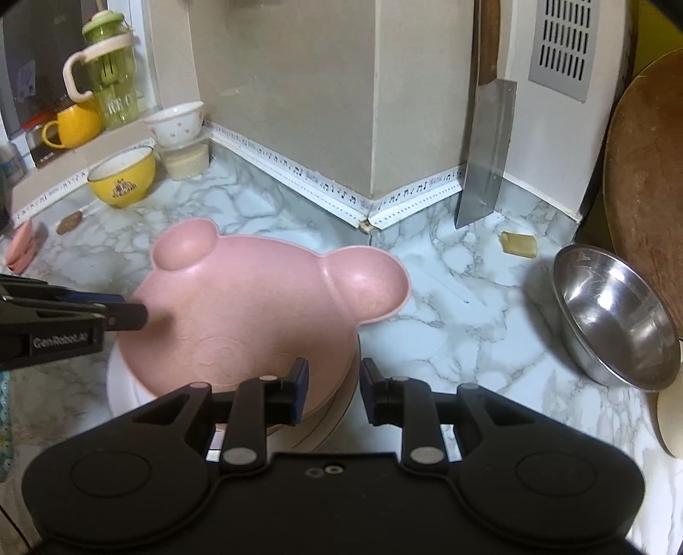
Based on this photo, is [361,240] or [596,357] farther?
[361,240]

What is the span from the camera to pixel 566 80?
246 mm

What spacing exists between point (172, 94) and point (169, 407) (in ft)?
2.169

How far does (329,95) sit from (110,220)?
43.4 cm

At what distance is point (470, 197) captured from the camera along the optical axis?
1.223 feet

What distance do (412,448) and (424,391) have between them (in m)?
0.031

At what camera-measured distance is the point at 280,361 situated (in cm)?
23.3

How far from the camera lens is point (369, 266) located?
0.258m

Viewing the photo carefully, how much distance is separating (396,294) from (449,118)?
21.2 cm

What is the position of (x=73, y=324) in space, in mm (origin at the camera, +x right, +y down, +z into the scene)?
(-125, 16, 112)

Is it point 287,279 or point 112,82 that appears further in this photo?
point 112,82

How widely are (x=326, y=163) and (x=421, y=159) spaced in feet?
0.329

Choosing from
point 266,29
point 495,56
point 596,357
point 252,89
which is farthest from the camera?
point 252,89

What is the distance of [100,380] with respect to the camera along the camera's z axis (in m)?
0.241

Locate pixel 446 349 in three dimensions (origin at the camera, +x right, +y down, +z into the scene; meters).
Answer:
(0.099, 0.053, 0.271)

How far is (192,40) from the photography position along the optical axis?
430 millimetres

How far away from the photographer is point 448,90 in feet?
0.866

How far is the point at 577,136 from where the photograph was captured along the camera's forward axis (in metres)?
0.277

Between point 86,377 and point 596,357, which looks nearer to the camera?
point 596,357

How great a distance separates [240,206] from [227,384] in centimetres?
29.9

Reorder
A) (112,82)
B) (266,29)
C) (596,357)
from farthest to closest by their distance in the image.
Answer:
(112,82) > (266,29) > (596,357)

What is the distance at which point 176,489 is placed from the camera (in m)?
0.043

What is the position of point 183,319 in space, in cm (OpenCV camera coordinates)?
(-13.6, 2.6, 26.1)
